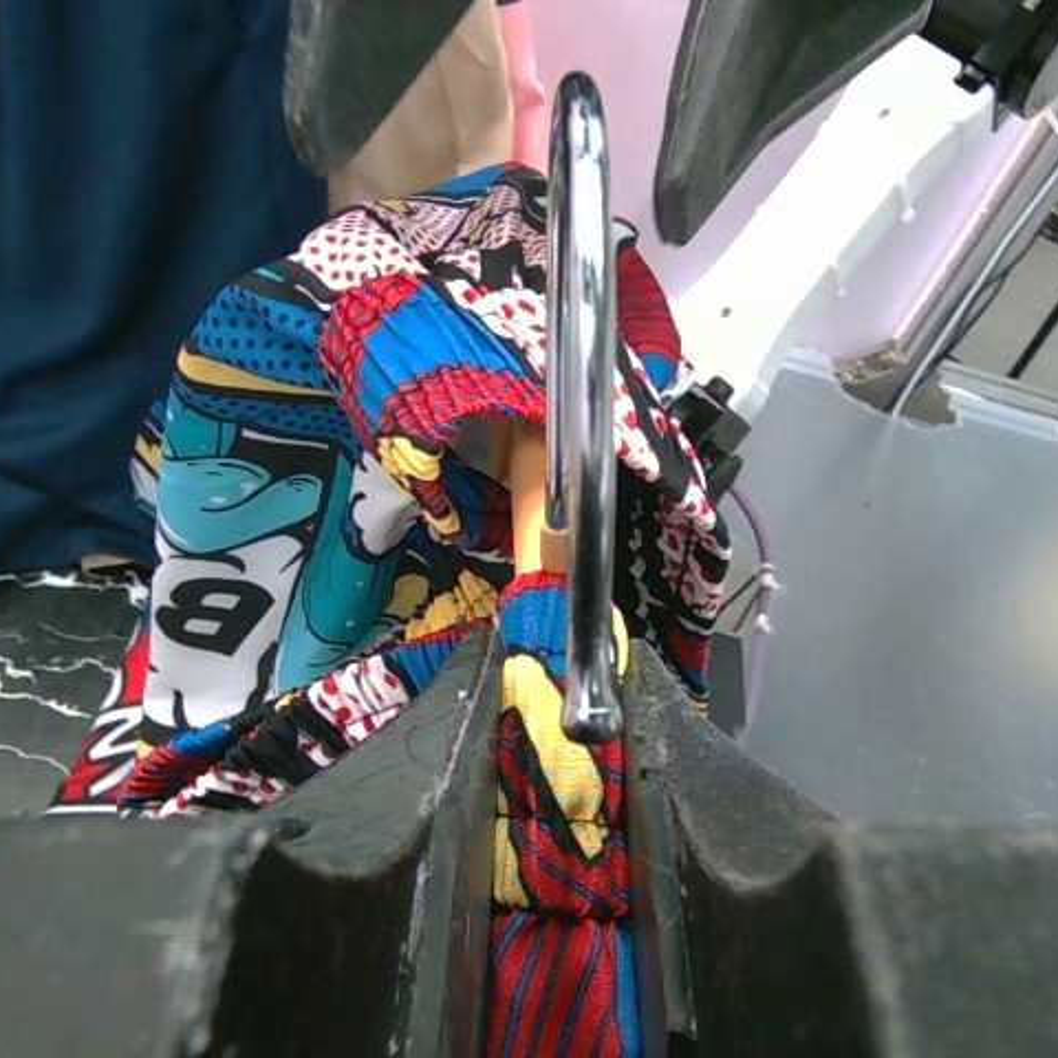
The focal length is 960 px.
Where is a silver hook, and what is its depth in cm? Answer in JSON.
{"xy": [580, 375], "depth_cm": 12.1}
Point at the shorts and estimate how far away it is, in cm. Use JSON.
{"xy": [296, 530], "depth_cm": 18.4}
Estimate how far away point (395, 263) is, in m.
0.157
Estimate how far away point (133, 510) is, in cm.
48.8
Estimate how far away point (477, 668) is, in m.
0.122
